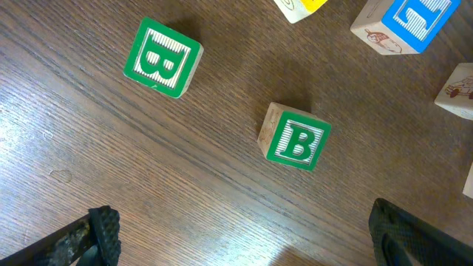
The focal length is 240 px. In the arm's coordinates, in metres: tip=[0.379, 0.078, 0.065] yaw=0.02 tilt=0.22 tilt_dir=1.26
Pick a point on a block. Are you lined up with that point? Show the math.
Block: pixel (166, 52)
Going straight down, the gripper lands at: (228, 156)
Gap right in the picture ≈ -0.031 m
Gap up in the picture ≈ 0.066 m
Picture right, in the arm's axes = (cos(yaw), sin(yaw)) = (cos(0.02), sin(0.02)) = (1.000, 0.020)
Picture up, in the arm's axes = (-sin(yaw), cos(yaw)) = (-0.020, 1.000)
Move = gap right · picture right + gap up · picture up = -0.031 · (1.000, 0.020) + 0.066 · (-0.020, 1.000) = (-0.032, 0.065) m
Goal = tip + move = (0.379, 0.078) + (-0.032, 0.065) = (0.347, 0.143) m
Distance to move = √((-0.032)² + 0.065²) = 0.072 m
Lined up (within 0.02 m)? 0.072 ≥ 0.02, so no
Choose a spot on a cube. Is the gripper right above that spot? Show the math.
Cube: pixel (397, 25)
Going straight down, the gripper lands at: (228, 156)
Gap right in the picture ≈ 0.086 m
Gap up in the picture ≈ 0.080 m
Picture right, in the arm's axes = (cos(yaw), sin(yaw)) = (cos(0.02), sin(0.02)) = (1.000, 0.020)
Picture up, in the arm's axes = (-sin(yaw), cos(yaw)) = (-0.020, 1.000)
Move = gap right · picture right + gap up · picture up = 0.086 · (1.000, 0.020) + 0.080 · (-0.020, 1.000) = (0.084, 0.082) m
Goal = tip + move = (0.379, 0.078) + (0.084, 0.082) = (0.463, 0.160) m
Distance to move = √(0.084² + 0.082²) = 0.117 m
Lined up (within 0.02 m)? 0.117 ≥ 0.02, so no
